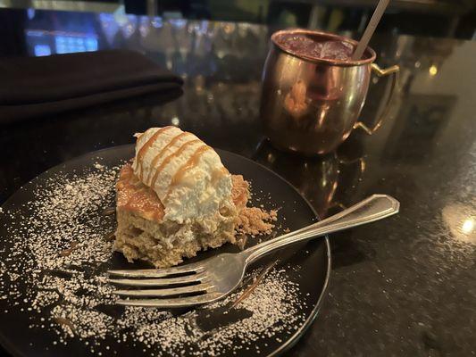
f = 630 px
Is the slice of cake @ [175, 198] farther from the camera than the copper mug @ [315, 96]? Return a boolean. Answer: false
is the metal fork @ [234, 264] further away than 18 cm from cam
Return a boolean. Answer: true
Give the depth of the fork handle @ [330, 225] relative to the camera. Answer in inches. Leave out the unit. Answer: 15.6
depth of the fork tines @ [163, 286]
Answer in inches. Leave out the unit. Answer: 14.1
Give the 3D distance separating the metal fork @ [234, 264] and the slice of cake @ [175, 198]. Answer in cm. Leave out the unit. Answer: 5.2
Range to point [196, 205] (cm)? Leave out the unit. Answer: 38.1
